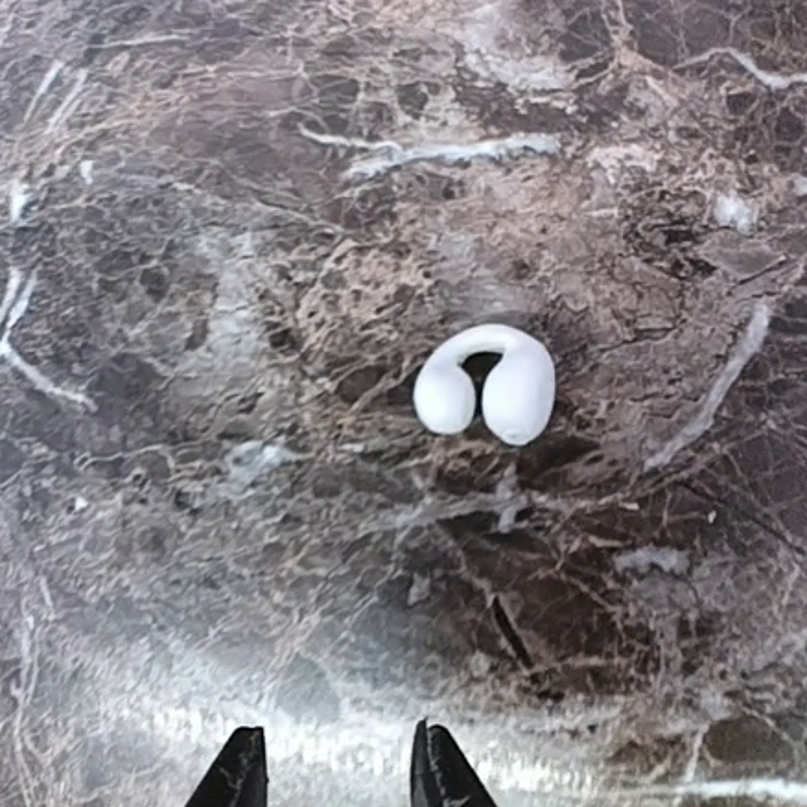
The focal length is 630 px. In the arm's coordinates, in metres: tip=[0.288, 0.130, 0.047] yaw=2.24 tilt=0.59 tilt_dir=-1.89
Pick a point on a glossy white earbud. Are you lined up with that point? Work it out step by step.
Glossy white earbud: at (520, 385)
Going straight down, the gripper lands at: (400, 680)
Offset right in the picture ~ 0.026 m
Offset up in the picture ~ 0.061 m
Picture right, in the arm's axes = (cos(yaw), sin(yaw)) = (cos(2.24), sin(2.24)) = (-0.620, 0.784)
Picture up, in the arm's axes = (-sin(yaw), cos(yaw)) = (-0.784, -0.620)
Move = offset right * picture right + offset up * picture up = 0.026 * (-0.620, 0.784) + 0.061 * (-0.784, -0.620) = (-0.064, -0.017) m
Target = tip + move = (0.288, 0.130) + (-0.064, -0.017) = (0.224, 0.113) m
Length of the move = sqrt((-0.064)**2 + (-0.017)**2) = 0.066 m
Lined up (within 0.02 m)? 0.066 >= 0.02, so no
